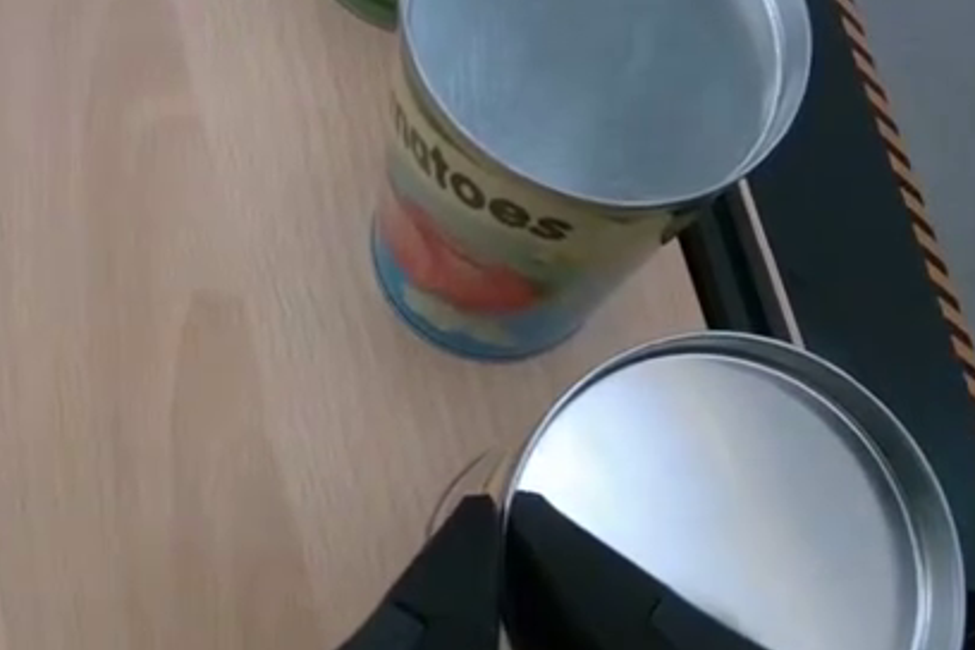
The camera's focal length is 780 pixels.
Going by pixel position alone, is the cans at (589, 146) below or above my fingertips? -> above
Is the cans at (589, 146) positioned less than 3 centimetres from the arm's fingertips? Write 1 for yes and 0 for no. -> 0
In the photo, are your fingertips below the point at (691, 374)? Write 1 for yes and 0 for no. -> 1
